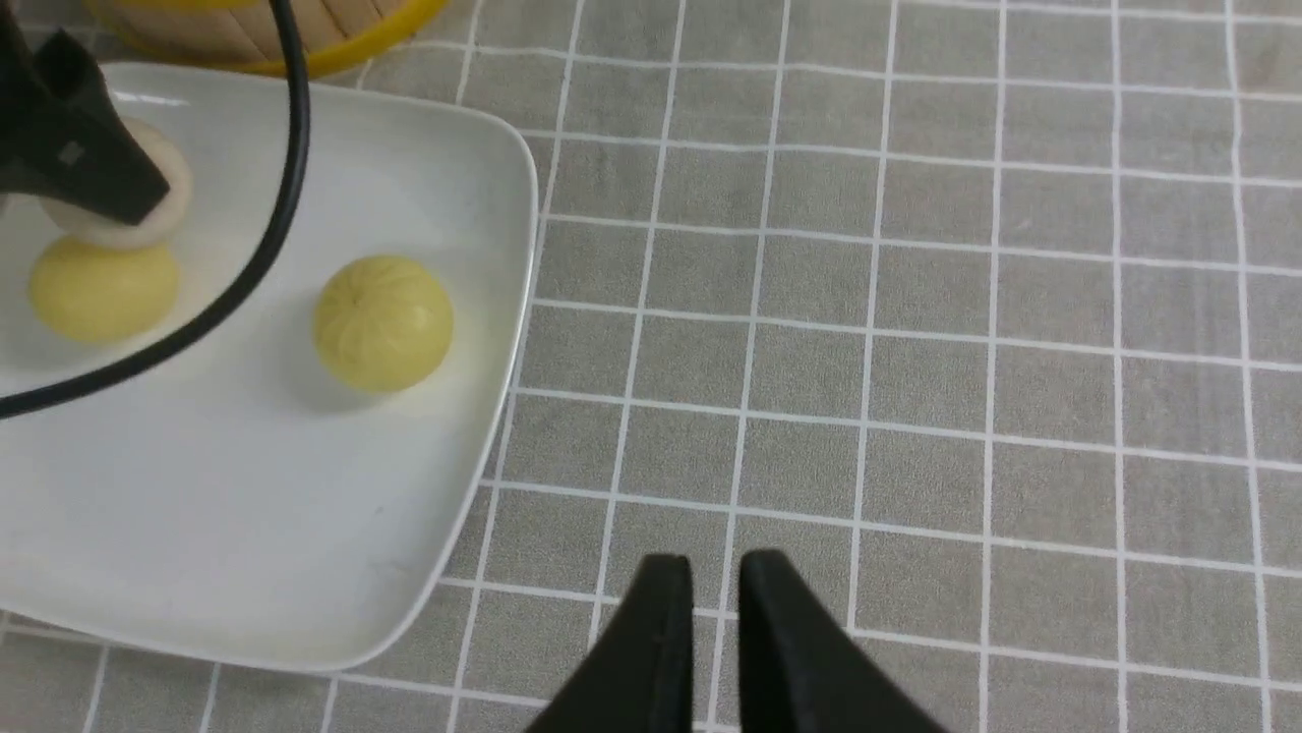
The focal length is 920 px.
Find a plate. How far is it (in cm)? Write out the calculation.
Position in the image: (237, 497)
Edge pixels: (190, 656), (333, 87)
Span in pixels = sqrt((333 - 190)**2 + (656 - 87)**2) = 587 px
Physical span ~ 24.7 cm
Distance = focal length * physical span / span in pixels = 920 * 24.7 / 587 = 38.7 cm
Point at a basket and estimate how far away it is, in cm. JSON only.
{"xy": [191, 32], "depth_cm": 40.9}
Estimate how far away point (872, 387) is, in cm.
37.6
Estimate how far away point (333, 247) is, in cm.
41.0
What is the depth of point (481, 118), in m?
0.395
